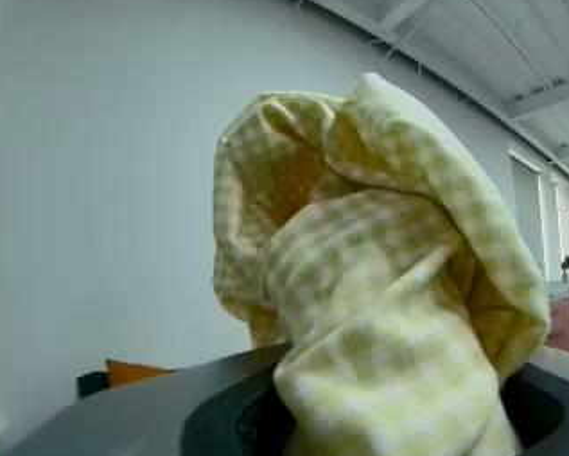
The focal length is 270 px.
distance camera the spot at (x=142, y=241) 112.0 centimeters
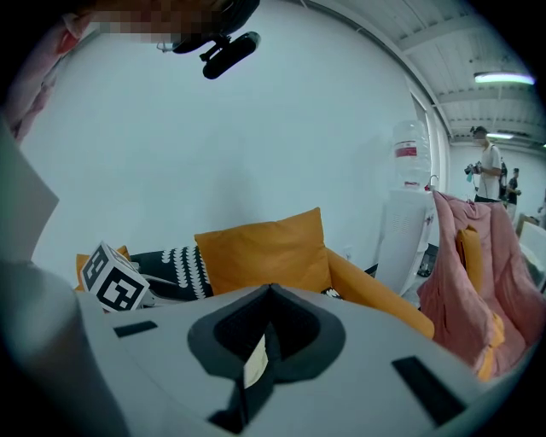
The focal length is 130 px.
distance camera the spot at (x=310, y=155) 60.5 centimeters
